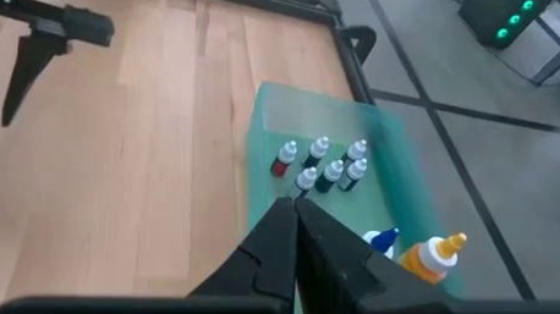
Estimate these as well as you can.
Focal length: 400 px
How much farther than point column 173, row 150 is point column 428, row 37 from the camera? A rough figure will do.
Answer: 9ft.
Give the depth of point column 506, row 18 relative to the camera. A rough figure will do.
Answer: 11ft.
Estimate, in the real 3D scene, the distance from point column 509, row 282 to point column 198, row 243. A rough figure will do.
Answer: 6ft.
